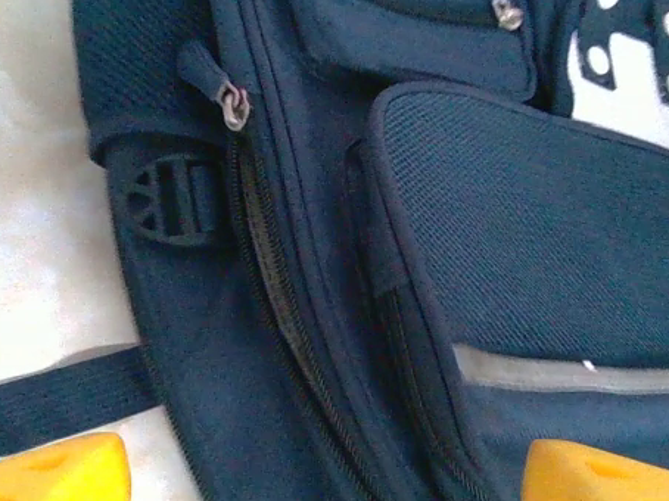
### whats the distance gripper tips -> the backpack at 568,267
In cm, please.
13.3

